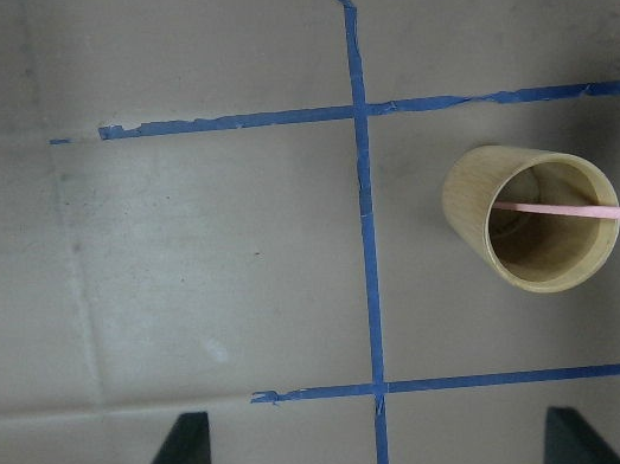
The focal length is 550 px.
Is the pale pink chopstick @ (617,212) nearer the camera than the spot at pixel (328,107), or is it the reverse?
The closer one is the pale pink chopstick @ (617,212).
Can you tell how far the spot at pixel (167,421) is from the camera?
19.6 inches from the camera.
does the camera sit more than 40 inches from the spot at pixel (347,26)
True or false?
false
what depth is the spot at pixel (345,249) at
About 17.9 inches from the camera.
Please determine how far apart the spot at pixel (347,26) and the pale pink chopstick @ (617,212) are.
They're about 9.3 inches apart.
